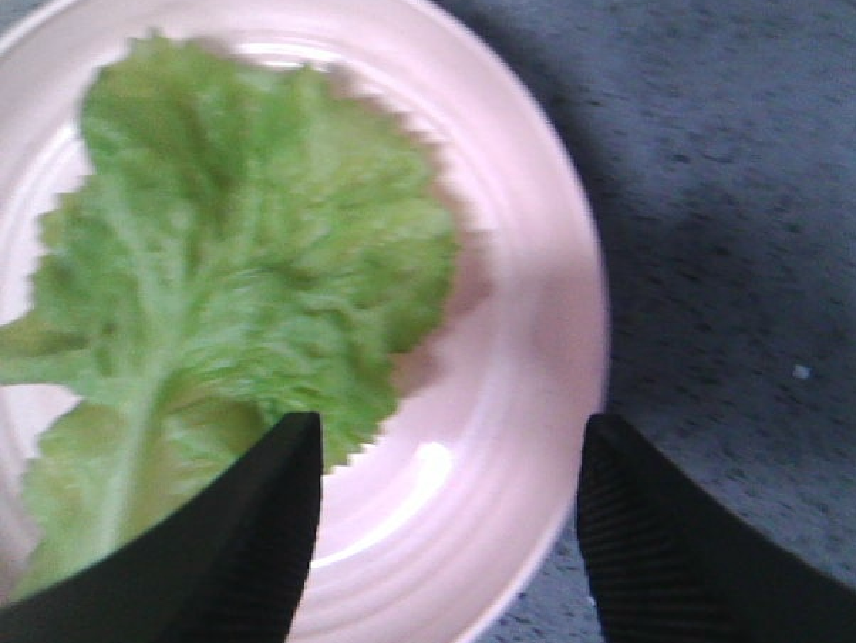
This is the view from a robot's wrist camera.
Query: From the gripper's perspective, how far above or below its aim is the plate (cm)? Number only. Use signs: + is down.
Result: 6.8
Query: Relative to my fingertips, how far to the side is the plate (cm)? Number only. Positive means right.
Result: -0.8
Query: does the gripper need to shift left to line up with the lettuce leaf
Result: yep
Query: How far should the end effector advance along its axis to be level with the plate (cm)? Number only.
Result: 5.4
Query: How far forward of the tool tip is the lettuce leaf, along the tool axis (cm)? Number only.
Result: 8.1
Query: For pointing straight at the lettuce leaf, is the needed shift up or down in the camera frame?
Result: up
